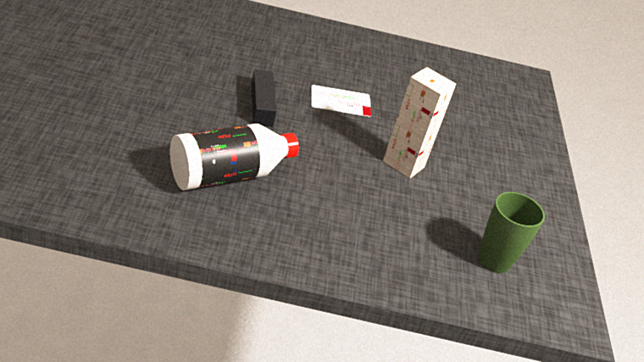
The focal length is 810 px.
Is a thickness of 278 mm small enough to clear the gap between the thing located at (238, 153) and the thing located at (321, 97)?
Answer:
no
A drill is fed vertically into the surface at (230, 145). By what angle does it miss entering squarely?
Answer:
around 28°
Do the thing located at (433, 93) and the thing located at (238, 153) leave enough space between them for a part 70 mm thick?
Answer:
yes
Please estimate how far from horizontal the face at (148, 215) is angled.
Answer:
around 0°
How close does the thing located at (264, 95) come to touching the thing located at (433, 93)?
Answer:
around 153 mm
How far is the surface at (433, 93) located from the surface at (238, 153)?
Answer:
around 246 mm
